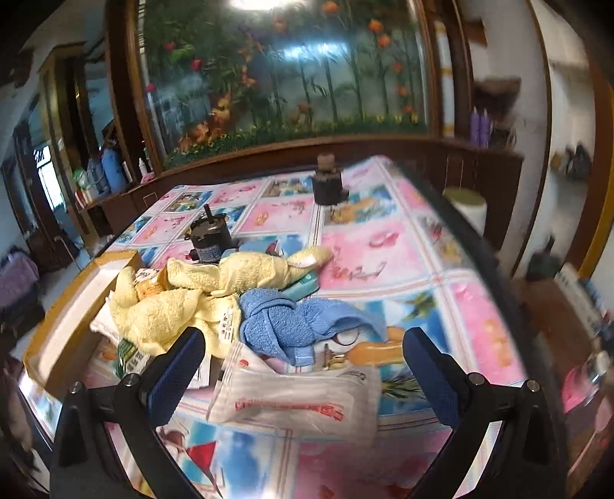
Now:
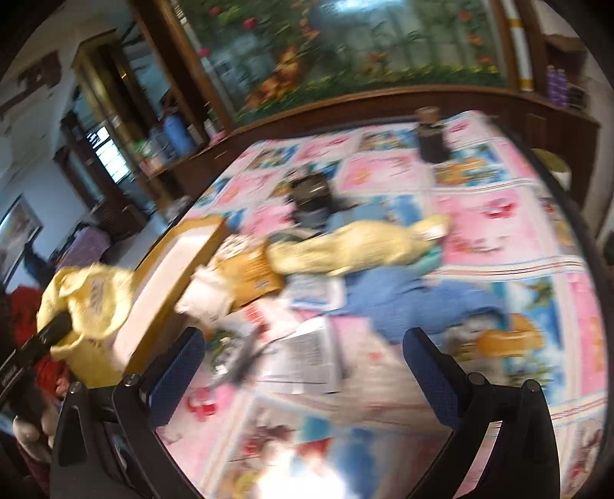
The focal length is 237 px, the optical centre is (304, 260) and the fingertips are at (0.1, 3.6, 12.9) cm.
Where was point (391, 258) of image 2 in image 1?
[261, 281]
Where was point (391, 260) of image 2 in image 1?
[261, 283]
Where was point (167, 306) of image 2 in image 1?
[81, 327]
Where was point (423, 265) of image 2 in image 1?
[298, 289]
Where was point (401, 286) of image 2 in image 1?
[264, 303]
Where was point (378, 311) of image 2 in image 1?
[245, 325]
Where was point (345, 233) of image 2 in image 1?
[224, 262]
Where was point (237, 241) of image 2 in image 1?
[146, 272]
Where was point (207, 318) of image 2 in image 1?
[115, 336]
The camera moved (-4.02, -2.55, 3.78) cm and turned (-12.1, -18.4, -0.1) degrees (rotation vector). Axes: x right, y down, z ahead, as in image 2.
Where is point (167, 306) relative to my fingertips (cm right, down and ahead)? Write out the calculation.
Same point in image 1: (81, 327)
Lens distortion: too large to triangulate
Depth ≈ 25.7 cm
Right of the camera ≈ -17.1 cm
Down from the camera ≈ 5.8 cm
Offset = (right, down, depth) − fingertips = (-17.1, 5.8, 25.7) − (0.1, 3.6, 12.9) = (-17.2, 2.2, 12.8) cm
Between the fingers? no
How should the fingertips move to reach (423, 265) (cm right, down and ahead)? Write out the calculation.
Same point in image 1: (298, 289)
Lens distortion: too large to triangulate
Depth ≈ 20.4 cm
Right of the camera ≈ 11.3 cm
Down from the camera ≈ 0.5 cm
Offset = (right, down, depth) − fingertips = (11.3, 0.5, 20.4) − (0.1, 3.6, 12.9) = (11.2, -3.1, 7.5) cm
Between the fingers? no
